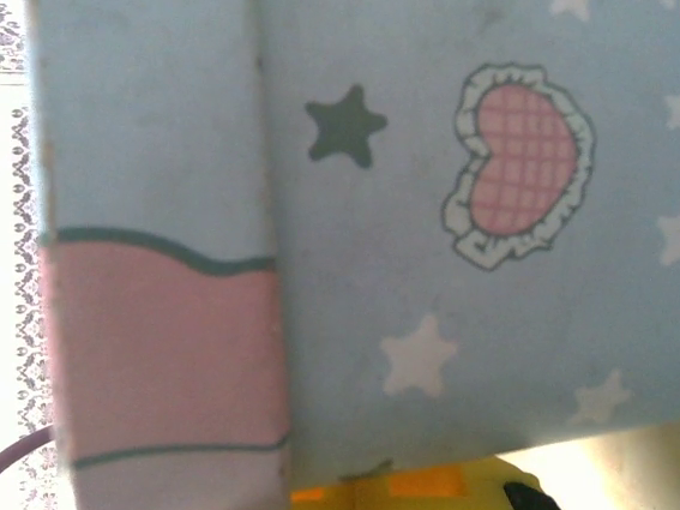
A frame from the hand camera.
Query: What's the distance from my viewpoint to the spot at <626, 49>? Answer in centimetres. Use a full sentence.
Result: Looking through the camera, the spot at <626, 49> is about 6.2 cm away.
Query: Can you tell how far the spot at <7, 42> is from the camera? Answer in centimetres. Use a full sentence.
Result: Along the camera's viewing axis, the spot at <7, 42> is 64.4 cm out.
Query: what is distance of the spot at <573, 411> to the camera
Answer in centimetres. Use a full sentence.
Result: The distance from the camera to the spot at <573, 411> is 6.3 cm.
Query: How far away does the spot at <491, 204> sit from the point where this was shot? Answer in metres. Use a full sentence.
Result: Looking through the camera, the spot at <491, 204> is about 0.060 m away.
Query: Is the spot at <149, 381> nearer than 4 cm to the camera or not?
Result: No.
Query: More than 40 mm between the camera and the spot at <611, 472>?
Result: Yes.
